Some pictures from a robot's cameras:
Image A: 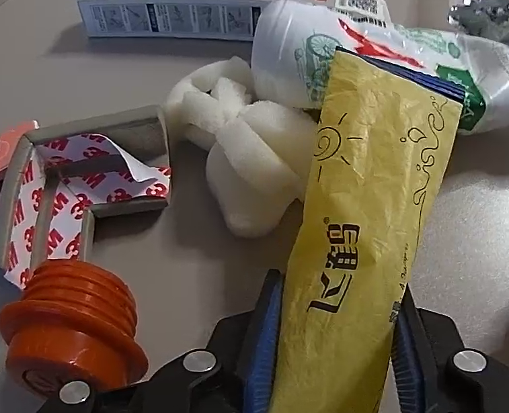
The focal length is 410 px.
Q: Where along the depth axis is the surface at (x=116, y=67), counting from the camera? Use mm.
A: 197
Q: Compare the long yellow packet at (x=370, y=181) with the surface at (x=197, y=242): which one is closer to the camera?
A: long yellow packet at (x=370, y=181)
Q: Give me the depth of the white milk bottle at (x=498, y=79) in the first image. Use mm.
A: 136
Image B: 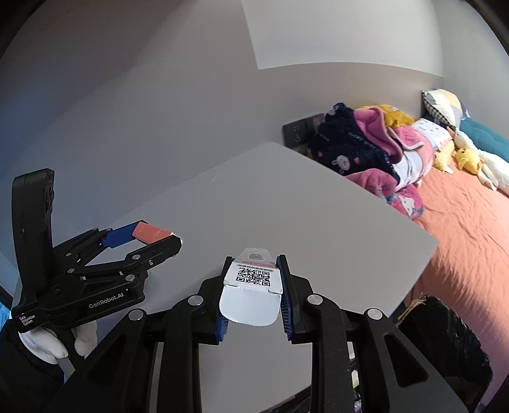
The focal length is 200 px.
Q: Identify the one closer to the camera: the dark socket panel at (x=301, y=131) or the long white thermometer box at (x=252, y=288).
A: long white thermometer box
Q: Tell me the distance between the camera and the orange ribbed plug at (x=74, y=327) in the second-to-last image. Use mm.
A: 92
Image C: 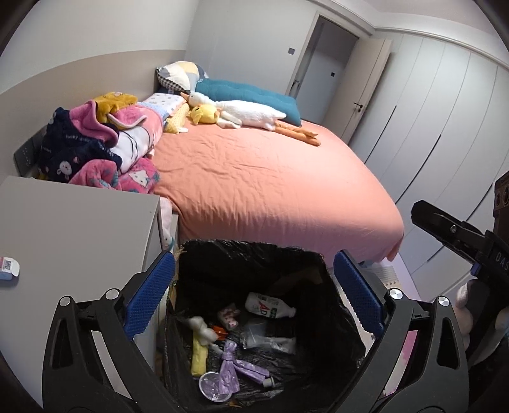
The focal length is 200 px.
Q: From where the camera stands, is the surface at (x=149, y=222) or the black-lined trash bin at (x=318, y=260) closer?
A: surface at (x=149, y=222)
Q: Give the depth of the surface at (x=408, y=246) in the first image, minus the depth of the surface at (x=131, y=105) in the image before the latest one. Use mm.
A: -227
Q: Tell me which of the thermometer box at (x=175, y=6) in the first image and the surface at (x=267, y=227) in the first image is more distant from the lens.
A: thermometer box at (x=175, y=6) in the first image
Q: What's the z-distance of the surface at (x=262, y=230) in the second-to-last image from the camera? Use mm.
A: 318
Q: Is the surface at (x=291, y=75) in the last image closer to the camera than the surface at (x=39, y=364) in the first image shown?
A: no
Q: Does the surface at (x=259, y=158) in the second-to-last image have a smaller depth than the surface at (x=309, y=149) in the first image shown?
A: no
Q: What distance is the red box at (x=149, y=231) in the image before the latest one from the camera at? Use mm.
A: 183
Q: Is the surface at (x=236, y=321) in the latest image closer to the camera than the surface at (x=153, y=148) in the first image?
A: no
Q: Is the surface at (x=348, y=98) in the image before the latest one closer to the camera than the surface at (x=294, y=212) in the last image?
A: yes
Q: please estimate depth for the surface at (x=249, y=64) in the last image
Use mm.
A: 2189
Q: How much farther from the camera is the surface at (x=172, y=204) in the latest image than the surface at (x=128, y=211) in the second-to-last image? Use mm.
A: 236
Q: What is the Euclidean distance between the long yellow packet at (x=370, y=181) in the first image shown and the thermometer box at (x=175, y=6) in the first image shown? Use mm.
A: 148
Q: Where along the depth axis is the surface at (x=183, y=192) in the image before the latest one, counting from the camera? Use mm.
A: 457
